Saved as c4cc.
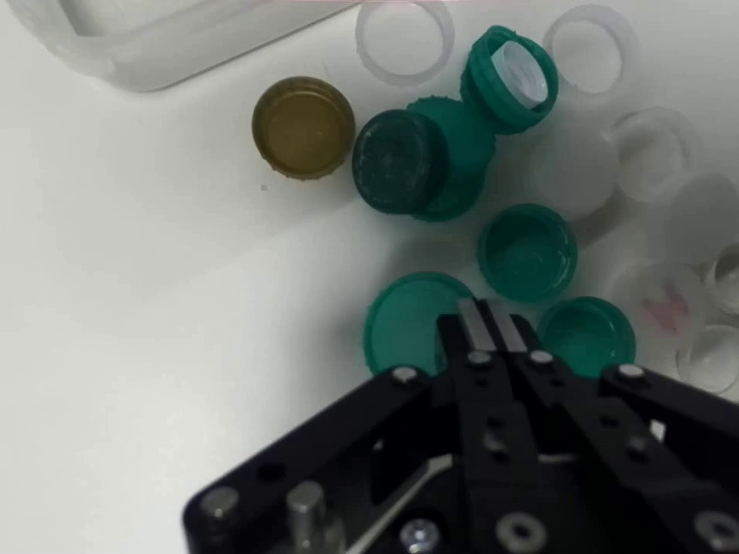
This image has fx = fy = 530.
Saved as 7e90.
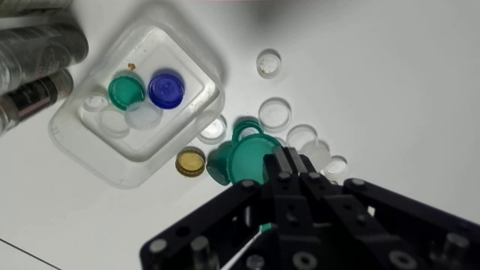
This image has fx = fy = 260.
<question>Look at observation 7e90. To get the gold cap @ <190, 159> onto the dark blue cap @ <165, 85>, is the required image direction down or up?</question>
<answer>up</answer>
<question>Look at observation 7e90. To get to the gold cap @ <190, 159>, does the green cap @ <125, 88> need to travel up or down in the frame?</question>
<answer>down</answer>
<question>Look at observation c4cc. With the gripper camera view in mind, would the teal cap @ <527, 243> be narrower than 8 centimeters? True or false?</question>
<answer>true</answer>
